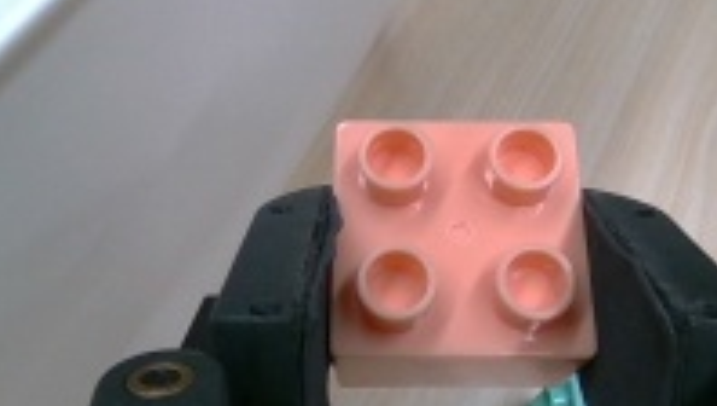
- the spot at (168, 74) to the brick located at (458, 255) straight line (metres): 0.058
- the bin wall located at (74, 146) or the spot at (135, 179) in front: bin wall located at (74, 146)
- distance camera to the brick located at (458, 255) (metres): 0.088
- 3D dist the spot at (678, 364) to the bin wall located at (74, 146) (metres): 0.079
- the spot at (168, 74) distance from viewpoint (metres): 0.121
- estimated depth of the spot at (494, 248) (metres): 0.088
